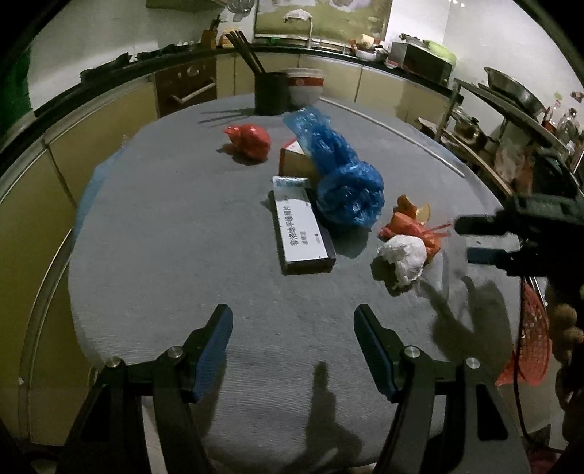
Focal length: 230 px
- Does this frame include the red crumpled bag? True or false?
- true
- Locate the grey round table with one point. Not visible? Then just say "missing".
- (183, 255)
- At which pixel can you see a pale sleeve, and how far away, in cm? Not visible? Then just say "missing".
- missing
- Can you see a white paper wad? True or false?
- true
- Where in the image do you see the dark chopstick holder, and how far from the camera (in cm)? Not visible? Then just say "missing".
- (272, 93), 41.2 centimeters
